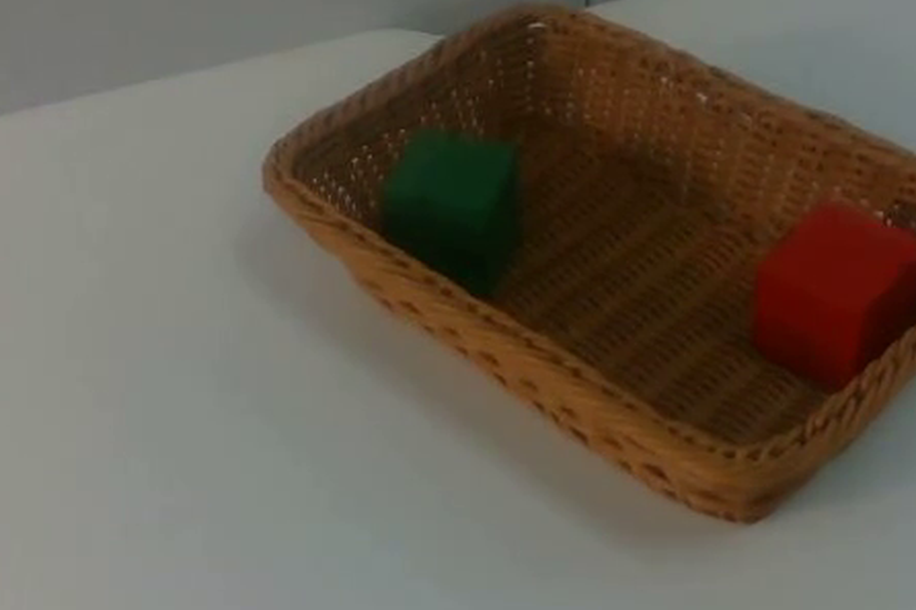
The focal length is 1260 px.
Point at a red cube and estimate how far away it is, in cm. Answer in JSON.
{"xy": [838, 292], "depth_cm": 48.7}
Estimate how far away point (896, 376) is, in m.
0.454
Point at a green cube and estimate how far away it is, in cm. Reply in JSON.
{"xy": [450, 202], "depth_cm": 53.2}
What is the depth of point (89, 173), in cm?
66.4
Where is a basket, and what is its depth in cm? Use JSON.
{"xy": [670, 171], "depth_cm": 60.6}
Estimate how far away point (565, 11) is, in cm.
62.4
